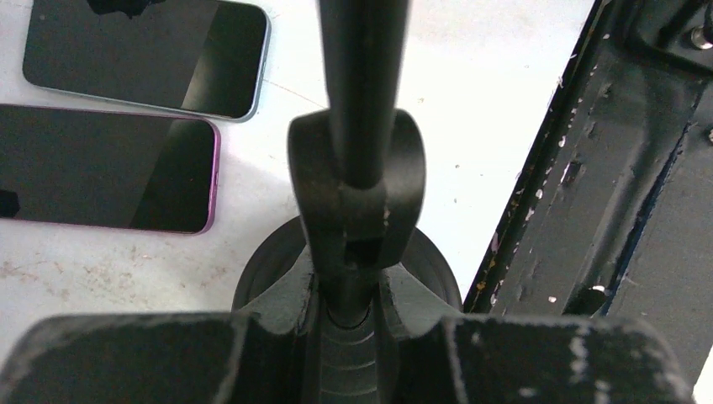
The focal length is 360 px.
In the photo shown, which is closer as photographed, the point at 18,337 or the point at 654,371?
the point at 654,371

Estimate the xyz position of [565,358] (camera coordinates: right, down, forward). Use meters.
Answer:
(0.018, 0.013, 0.031)

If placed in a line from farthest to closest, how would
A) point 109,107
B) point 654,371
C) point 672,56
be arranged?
point 109,107
point 672,56
point 654,371

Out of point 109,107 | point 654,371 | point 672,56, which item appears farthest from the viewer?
point 109,107

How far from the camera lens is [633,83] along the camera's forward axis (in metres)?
0.208

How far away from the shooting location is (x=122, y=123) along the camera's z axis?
21.8 cm

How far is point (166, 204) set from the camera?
8.53 inches

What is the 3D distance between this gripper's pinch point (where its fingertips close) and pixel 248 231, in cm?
9.5

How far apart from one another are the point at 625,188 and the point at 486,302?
0.339ft

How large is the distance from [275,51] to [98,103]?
11.6 cm

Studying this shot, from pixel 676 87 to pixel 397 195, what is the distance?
0.233m

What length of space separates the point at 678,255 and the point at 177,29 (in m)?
0.320

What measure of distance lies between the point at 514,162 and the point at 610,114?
2.41 inches

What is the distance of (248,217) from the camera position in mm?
219

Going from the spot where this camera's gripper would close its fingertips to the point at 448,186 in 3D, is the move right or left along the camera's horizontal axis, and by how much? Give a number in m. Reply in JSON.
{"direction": "right", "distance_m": 0.055}

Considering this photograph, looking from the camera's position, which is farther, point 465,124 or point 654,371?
point 465,124

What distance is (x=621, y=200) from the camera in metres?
0.205

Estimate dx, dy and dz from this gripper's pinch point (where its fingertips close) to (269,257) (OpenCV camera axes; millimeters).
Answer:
(-45, 11, 42)

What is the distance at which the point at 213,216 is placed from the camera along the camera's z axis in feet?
0.717

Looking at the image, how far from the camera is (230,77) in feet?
0.709

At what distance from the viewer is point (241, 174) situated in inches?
8.67

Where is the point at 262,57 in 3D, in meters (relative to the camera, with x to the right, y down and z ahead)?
(-0.058, -0.087, 0.217)

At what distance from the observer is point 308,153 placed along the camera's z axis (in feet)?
0.199

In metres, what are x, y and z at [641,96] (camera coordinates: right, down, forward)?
(0.164, -0.062, 0.207)

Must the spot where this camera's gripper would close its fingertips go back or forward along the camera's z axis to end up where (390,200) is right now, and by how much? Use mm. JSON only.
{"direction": "back", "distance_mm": 84}

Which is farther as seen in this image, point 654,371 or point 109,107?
point 109,107

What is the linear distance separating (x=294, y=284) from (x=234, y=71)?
0.551ft
